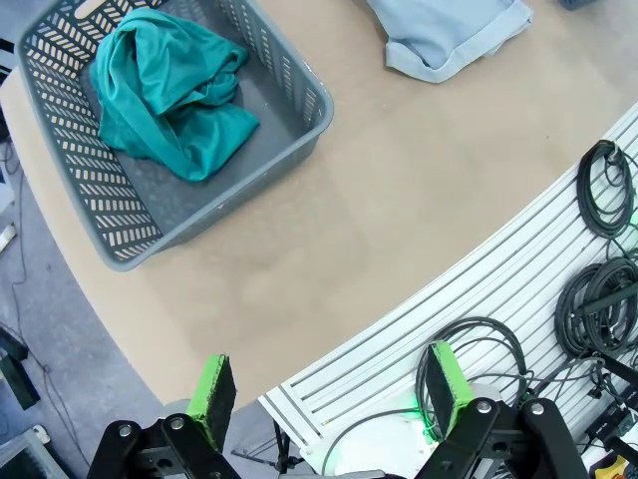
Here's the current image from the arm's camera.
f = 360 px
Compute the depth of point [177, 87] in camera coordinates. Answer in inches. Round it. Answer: 12 in
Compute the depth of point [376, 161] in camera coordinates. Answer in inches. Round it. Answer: 15 in
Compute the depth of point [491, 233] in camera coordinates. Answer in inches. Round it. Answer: 15 in
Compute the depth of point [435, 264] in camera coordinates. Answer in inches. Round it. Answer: 15 in
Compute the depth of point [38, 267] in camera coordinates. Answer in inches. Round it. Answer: 50 in
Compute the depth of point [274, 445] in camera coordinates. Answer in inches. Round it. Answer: 53 in
